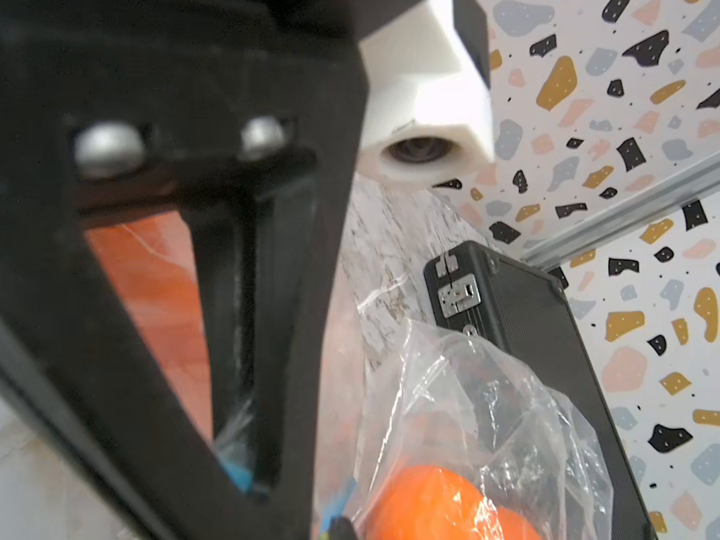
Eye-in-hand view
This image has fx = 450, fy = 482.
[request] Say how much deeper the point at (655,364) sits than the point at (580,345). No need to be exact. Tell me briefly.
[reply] Roughly 4 in farther from the camera.
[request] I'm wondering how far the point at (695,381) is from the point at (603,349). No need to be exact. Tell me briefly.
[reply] roughly 4 in
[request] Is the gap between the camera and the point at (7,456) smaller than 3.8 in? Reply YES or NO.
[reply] NO
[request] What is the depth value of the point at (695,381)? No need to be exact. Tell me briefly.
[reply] Maybe 24 in.
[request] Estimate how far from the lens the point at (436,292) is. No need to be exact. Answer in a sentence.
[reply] It's roughly 18 in from the lens.
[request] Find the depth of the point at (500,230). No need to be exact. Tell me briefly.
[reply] Roughly 30 in from the viewpoint.
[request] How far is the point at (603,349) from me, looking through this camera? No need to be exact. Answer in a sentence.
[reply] It's roughly 27 in from the lens.
